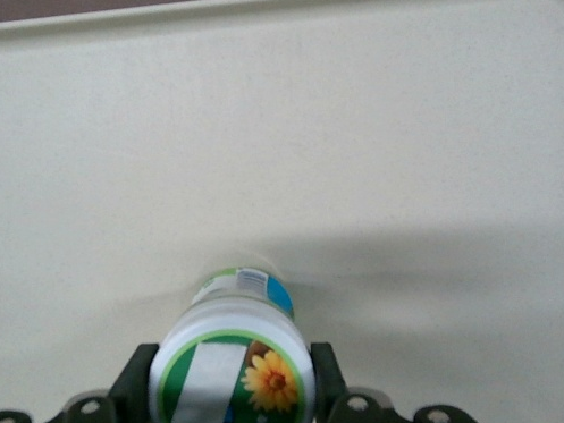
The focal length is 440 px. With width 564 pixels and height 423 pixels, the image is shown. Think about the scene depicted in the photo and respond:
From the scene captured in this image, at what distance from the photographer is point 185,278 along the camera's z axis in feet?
0.72

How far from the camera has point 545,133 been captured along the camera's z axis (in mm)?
218

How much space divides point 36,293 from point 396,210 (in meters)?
0.19

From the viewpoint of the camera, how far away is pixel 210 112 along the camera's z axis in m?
0.21

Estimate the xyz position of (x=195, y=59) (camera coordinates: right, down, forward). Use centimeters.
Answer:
(-4.2, -7.5, 21.2)

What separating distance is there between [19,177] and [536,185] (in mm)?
258

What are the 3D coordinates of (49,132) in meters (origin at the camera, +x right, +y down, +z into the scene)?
(-0.116, -0.040, 0.213)

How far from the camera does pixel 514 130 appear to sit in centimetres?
21.7

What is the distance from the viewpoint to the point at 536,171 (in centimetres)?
21.9

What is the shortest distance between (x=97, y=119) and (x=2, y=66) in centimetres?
5.4

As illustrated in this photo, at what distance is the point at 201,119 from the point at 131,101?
0.04 metres

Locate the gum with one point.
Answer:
(234,396)

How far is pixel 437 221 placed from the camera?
0.22 m

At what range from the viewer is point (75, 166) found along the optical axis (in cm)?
21.4

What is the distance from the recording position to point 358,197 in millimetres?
219
